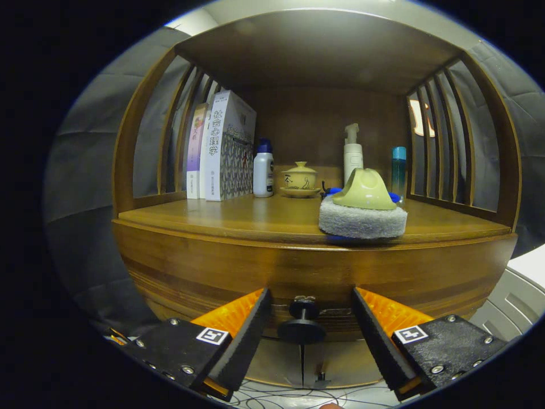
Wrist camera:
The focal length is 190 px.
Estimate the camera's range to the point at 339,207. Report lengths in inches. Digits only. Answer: 5.5
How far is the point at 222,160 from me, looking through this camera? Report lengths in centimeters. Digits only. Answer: 33.1
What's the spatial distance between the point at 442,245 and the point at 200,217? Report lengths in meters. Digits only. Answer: 0.247
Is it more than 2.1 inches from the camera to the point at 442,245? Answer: Yes
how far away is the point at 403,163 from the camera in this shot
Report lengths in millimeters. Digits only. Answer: 337
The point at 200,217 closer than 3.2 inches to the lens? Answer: No
